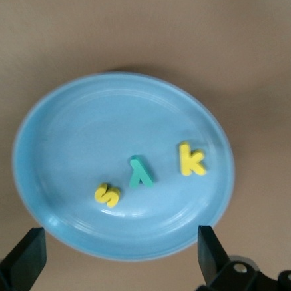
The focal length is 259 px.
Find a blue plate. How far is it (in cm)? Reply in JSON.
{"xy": [71, 131], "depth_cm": 23.7}
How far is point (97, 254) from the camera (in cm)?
27.4
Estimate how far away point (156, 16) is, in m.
0.200
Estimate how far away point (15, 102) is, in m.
0.235
